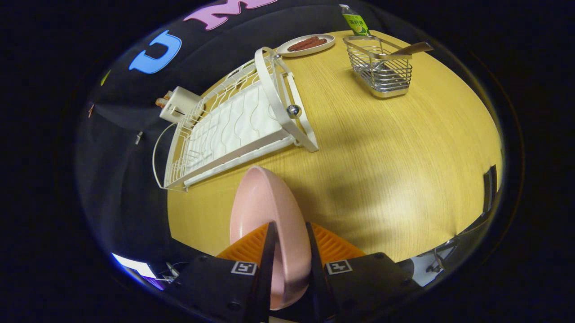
I'd like the distance from the camera to the white dish rack @ (x=233, y=130). Give it in meters. Roughly is fine. Number only.
0.29
Distance of point (x=214, y=169) relative to point (x=369, y=108)? Give it in meters. Roughly is fine. Number only.
0.31
